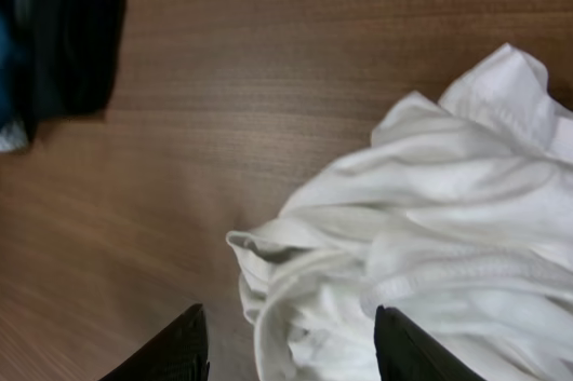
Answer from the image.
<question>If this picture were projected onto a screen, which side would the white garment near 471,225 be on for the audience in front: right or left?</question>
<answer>Right.</answer>
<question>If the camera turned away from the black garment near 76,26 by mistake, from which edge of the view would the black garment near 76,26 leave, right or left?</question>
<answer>Left.</answer>
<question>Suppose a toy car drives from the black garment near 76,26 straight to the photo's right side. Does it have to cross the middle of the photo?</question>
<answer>Yes.</answer>
